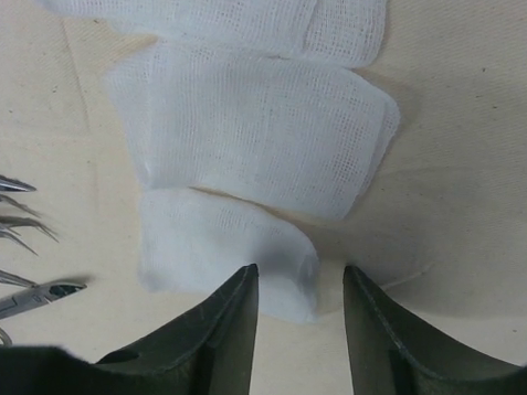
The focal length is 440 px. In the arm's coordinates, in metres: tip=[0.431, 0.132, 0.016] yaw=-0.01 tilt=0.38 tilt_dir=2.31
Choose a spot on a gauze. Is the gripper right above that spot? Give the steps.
Gauze: at (200, 236)
Where the gripper would land: (301, 271)
Offset right in the image ≈ -0.037 m
Offset up in the image ≈ 0.008 m
Image right, in the arm's axes = (cos(yaw), sin(yaw)) = (cos(-0.01), sin(-0.01)) = (1.000, -0.010)
Image up, in the arm's axes = (-sin(yaw), cos(yaw)) = (0.010, 1.000)
Move = offset right × image right + offset up × image up = -0.037 × (1.000, -0.010) + 0.008 × (0.010, 1.000) = (-0.037, 0.008) m
Goal = tip + move = (0.431, 0.132) + (-0.037, 0.008) = (0.394, 0.140) m
Length of the move = √((-0.037)² + 0.008²) = 0.038 m
Lined up (within 0.02 m)? 0.038 ≥ 0.02, so no
